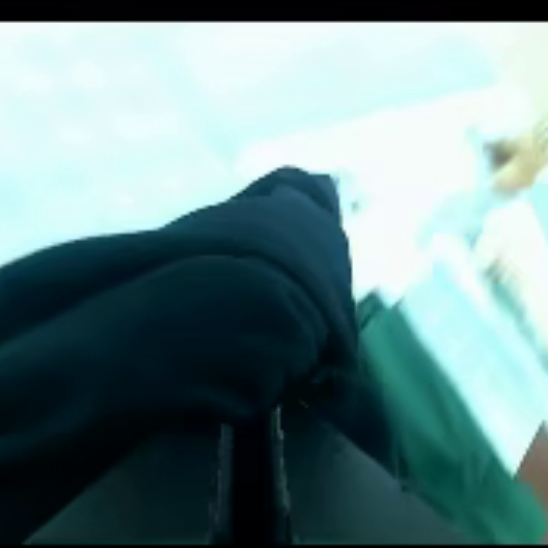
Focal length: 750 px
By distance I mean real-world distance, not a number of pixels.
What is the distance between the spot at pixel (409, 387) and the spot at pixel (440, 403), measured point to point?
From the spot at pixel (409, 387) to the spot at pixel (440, 403) it is 48 millimeters.
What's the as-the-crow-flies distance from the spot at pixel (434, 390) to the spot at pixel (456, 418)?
Going straight from the spot at pixel (434, 390) to the spot at pixel (456, 418) covers 39 millimeters.
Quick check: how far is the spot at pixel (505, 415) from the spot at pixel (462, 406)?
The 3D distance between the spot at pixel (505, 415) and the spot at pixel (462, 406) comes to 77 millimeters.
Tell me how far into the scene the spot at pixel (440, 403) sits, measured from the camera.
The z-distance from the camera to the spot at pixel (440, 403) is 783 millimeters.
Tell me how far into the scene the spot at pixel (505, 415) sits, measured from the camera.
The spot at pixel (505, 415) sits 852 millimeters from the camera.
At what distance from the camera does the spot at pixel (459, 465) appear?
Relative to the camera, the spot at pixel (459, 465) sits at a depth of 759 millimeters.
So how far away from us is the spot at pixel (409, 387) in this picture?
The range from the camera to the spot at pixel (409, 387) is 759 millimeters.
